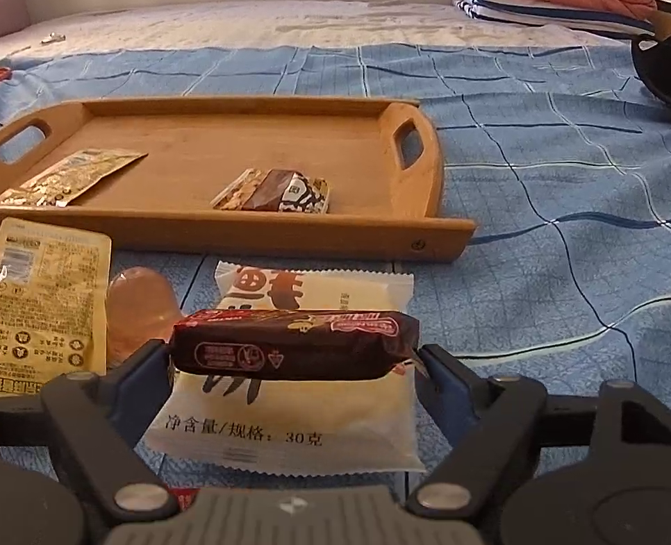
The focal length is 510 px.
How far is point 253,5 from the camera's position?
1411 millimetres

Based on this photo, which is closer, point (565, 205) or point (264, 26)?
point (565, 205)

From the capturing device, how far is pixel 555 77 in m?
0.662

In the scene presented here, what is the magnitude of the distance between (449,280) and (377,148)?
176 mm

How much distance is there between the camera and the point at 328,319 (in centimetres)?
13.5

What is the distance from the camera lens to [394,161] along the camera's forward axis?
1.235ft

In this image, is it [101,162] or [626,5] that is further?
[626,5]

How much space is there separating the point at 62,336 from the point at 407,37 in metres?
0.923

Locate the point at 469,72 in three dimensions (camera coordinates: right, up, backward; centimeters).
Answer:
(18.8, 26.9, -65.8)

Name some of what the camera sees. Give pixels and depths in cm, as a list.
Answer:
- white pillow pack (293,405): 16.9 cm
- glossy brown chocolate bar (293,344): 13.0 cm

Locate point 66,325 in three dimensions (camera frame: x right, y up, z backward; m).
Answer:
(-0.118, -0.025, -0.207)

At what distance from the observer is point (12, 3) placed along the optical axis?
133.9 centimetres

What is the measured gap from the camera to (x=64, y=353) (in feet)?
0.646

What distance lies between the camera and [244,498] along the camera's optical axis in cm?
5.9

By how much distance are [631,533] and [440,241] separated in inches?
9.40

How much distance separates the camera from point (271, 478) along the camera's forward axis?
16.7 cm

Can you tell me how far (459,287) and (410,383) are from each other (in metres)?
0.098

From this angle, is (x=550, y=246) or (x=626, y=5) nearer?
(x=550, y=246)
